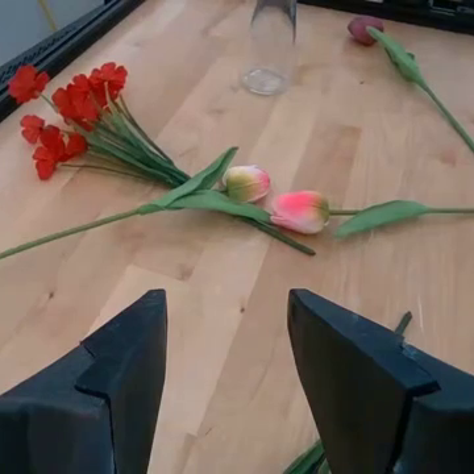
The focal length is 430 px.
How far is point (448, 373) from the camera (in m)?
0.064
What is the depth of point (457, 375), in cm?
6.3
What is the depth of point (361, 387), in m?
0.071
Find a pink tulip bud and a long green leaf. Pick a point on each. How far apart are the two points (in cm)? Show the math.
Pink tulip bud: pixel (299, 208), depth: about 33.4 cm
Long green leaf: pixel (387, 212), depth: about 35.6 cm
Difference in the image plane: about 8.0 cm
Depth difference = 35.6 - 33.4 = 2.2 cm
Total distance = sqrt(difference in the image plane^2 + depth difference^2) = sqrt(8.0^2 + 2.2^2) = 8.3 cm
